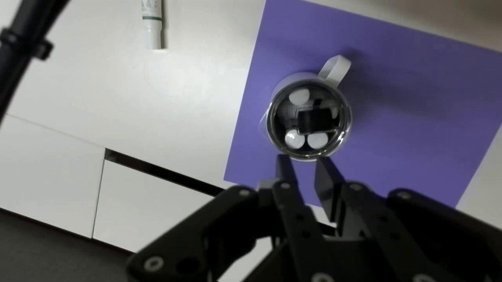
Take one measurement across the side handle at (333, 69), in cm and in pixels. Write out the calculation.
Real span ≈ 2.8 cm
Endpoints: (327, 80), (343, 56)
Apparent span = √((343 − 327)² + (80 − 56)²) = 29 px
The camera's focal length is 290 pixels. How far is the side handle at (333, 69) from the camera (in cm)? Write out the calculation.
Distance = focal length × real span ÷ apparent span = 290 × 2.8 ÷ 29 = 28.0 cm
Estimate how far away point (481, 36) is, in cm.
33.3
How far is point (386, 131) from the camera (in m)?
0.38
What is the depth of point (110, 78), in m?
0.40
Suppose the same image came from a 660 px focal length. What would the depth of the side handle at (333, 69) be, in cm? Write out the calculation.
Distance = focal length × real span ÷ apparent span = 660 × 2.8 ÷ 29 = 63.7 cm
